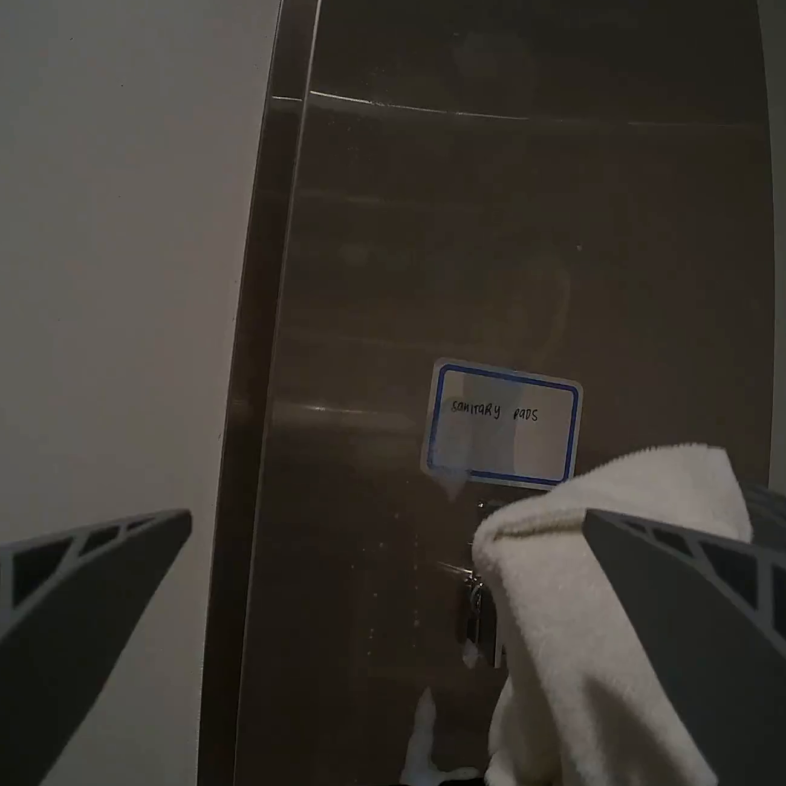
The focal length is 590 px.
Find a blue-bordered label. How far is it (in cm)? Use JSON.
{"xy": [502, 421], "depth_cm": 29.9}
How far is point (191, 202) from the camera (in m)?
0.354
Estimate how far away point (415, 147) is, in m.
0.303
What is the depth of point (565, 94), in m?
0.331
